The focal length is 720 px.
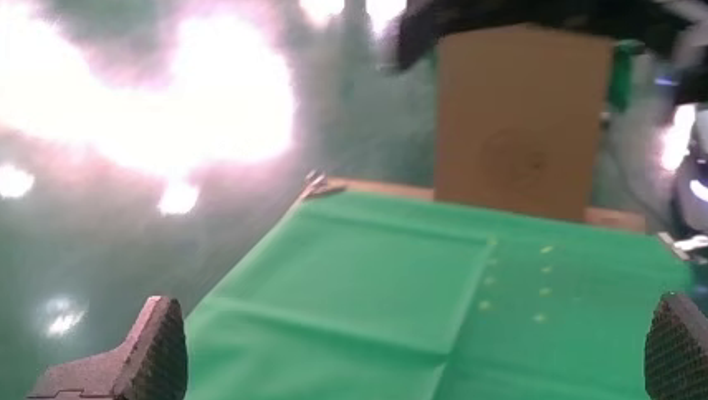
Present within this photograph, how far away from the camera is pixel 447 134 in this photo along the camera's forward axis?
199.6cm

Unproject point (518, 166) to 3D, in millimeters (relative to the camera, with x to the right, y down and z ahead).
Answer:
(454, -89, 1998)

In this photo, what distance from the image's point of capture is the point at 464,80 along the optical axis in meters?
1.910

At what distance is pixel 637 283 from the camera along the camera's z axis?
102.1 centimetres

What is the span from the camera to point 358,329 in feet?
2.974

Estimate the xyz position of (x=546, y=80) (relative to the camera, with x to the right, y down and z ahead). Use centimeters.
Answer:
(49.2, -30.1, 186.8)

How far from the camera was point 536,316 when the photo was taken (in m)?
0.941

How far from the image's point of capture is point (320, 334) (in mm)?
893

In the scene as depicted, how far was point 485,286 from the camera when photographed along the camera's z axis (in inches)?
39.21

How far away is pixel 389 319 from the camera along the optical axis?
36.50 inches

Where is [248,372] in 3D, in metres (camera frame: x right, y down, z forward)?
(-0.123, 0.203, 0.829)

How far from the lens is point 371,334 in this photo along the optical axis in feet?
2.947
